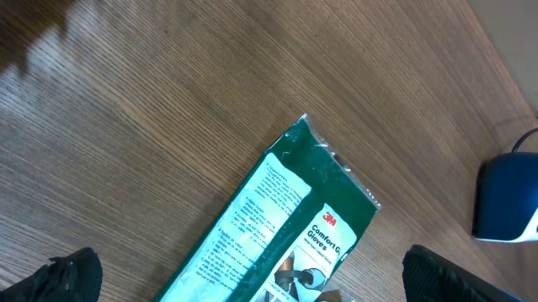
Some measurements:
the packet at (266, 255) offset from the fingertips along pointing direction (millimetres) = 116
the packet at (266, 255) L-R distance from jaws (millimetres; count right as positive) = 13
